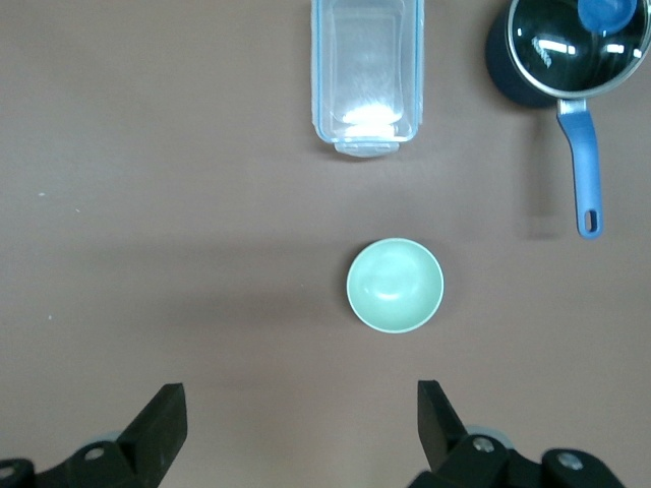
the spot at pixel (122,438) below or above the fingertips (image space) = below
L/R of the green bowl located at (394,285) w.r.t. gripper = right
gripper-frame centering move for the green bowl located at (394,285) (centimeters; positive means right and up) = (11.3, -4.8)
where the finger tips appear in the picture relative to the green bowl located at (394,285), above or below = below
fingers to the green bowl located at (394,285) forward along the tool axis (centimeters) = 42.1
